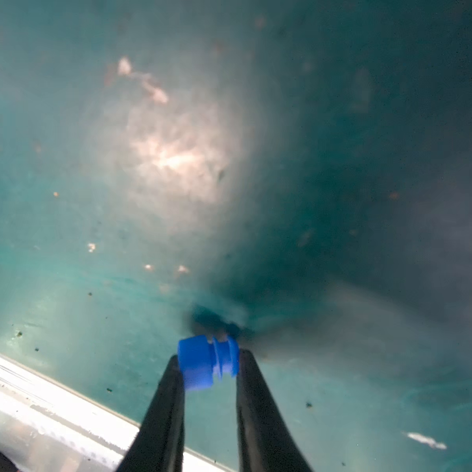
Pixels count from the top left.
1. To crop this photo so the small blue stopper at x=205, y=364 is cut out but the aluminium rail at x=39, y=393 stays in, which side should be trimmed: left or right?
Right
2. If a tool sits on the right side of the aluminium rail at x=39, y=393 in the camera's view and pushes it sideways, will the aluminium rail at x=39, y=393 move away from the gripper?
Yes
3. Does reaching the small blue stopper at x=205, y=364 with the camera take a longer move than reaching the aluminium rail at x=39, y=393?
No
